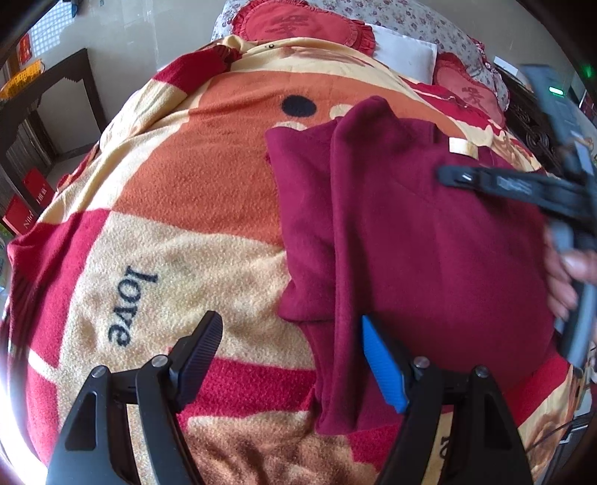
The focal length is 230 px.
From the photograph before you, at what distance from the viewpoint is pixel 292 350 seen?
0.123 metres

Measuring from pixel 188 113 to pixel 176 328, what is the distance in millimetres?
210

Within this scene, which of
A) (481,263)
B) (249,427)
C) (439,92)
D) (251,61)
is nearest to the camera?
(249,427)

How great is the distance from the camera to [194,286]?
5.03 inches

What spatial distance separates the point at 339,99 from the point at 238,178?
0.147 meters

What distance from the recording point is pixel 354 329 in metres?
0.105

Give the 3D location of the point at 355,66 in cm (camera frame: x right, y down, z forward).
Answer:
(9.7, -27.3, 23.7)

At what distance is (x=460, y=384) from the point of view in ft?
0.184

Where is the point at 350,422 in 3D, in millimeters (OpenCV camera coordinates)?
(33, 88, 93)

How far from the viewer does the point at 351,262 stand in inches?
4.55

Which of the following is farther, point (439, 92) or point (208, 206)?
point (439, 92)

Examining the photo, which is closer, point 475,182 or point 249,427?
point 249,427

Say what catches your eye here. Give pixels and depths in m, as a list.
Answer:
- maroon garment (428,231): 0.136 m
- blanket (194,186): 0.152 m

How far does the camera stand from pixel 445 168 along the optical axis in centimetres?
15.2

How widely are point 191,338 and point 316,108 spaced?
227 mm

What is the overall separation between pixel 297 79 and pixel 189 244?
0.741 feet

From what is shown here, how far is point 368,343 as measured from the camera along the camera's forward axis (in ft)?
0.317

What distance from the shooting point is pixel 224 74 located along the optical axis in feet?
0.723
